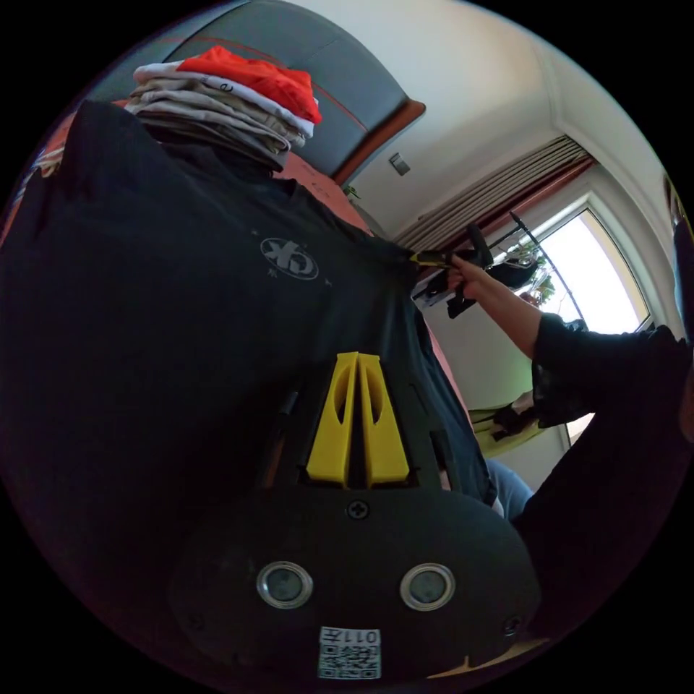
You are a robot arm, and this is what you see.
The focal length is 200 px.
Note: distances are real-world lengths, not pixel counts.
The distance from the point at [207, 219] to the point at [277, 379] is 25.3 cm.
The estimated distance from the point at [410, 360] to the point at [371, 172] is 211.3 cm.
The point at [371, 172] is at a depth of 152.2 cm.
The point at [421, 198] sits 187.9 cm from the camera.
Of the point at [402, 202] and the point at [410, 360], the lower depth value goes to the point at [410, 360].
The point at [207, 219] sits 20.5 cm from the camera.
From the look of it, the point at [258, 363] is 16.6 cm from the camera.
